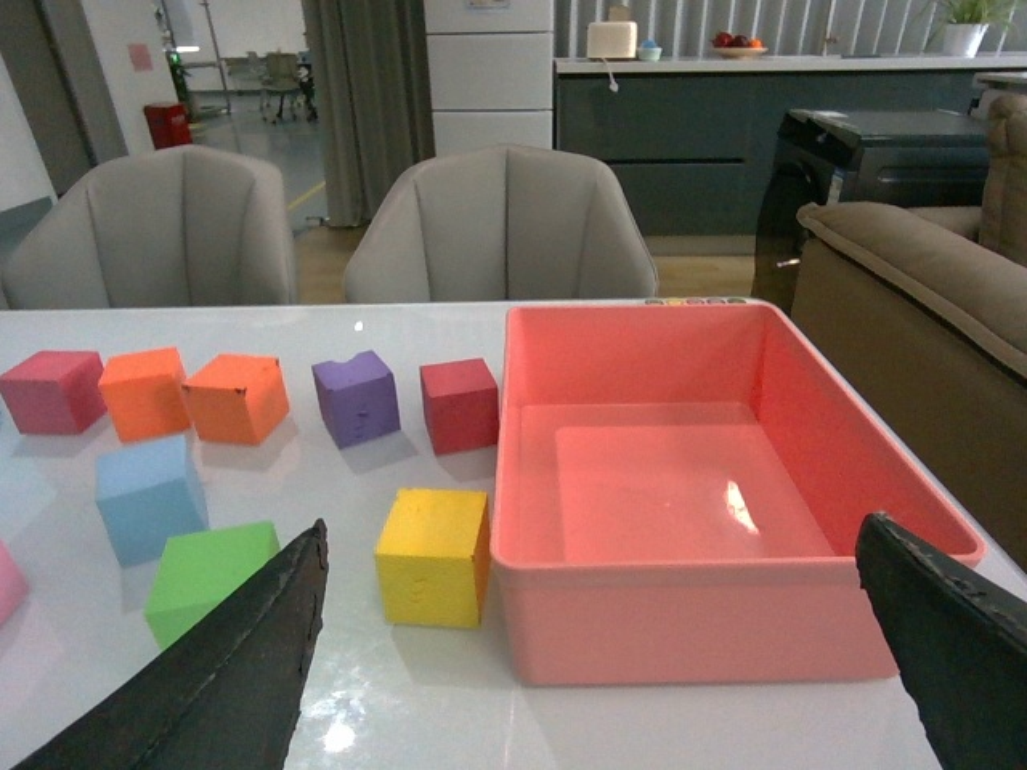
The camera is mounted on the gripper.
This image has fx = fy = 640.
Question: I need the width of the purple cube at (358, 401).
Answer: around 0.071 metres

